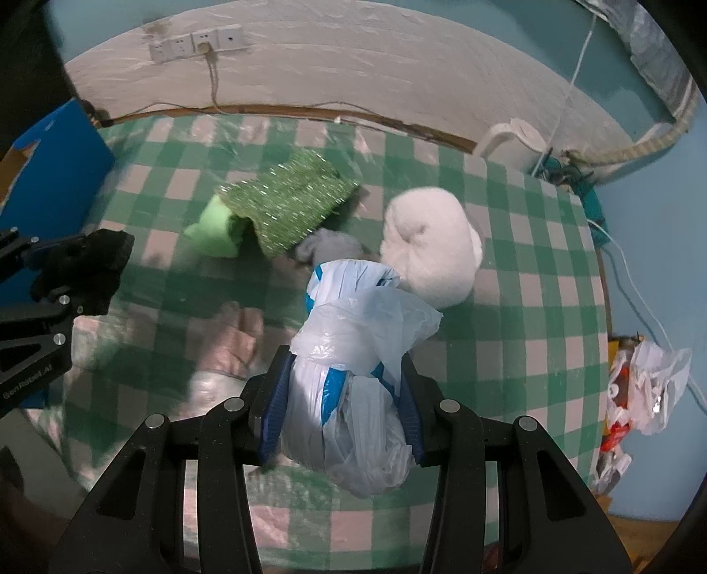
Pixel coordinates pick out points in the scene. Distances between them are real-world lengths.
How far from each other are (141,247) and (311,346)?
19.7cm

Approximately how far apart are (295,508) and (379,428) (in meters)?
0.138

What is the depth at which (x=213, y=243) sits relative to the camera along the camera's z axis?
17.0 centimetres

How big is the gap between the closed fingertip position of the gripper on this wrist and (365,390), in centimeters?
4.1

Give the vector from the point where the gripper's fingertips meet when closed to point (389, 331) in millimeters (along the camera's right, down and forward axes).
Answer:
(17, -19, -26)

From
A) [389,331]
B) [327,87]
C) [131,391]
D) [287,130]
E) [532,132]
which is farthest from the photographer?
[327,87]

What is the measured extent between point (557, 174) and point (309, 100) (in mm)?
853

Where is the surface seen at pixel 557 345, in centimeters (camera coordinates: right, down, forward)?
(22.5, 6.3, 21.5)

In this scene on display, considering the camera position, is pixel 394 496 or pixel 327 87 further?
pixel 327 87

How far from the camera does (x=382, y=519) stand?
150mm

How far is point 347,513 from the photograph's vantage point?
0.149 metres

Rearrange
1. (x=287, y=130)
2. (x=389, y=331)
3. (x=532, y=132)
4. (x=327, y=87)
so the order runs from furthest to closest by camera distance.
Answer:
1. (x=327, y=87)
2. (x=532, y=132)
3. (x=287, y=130)
4. (x=389, y=331)

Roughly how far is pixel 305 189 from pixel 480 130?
77.8 centimetres

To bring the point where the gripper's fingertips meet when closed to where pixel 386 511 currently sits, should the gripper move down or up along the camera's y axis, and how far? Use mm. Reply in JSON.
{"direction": "down", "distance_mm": 136}

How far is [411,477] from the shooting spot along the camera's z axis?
6.63 inches

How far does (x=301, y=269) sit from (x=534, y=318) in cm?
23.1

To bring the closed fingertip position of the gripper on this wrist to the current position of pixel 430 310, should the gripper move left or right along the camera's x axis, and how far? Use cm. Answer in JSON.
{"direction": "right", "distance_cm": 3.7}

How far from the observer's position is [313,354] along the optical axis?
0.102 m

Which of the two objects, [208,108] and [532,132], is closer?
[532,132]

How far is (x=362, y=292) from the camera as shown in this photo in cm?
11.3

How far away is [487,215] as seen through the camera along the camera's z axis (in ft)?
0.819

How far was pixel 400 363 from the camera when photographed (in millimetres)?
100

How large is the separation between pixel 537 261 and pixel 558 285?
40 millimetres

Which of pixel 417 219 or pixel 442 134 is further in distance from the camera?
pixel 442 134

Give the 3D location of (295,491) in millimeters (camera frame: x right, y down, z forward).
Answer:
(-34, 148, 154)

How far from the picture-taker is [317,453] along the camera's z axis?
86mm

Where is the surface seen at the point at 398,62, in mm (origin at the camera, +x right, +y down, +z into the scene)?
(148, -584, 524)
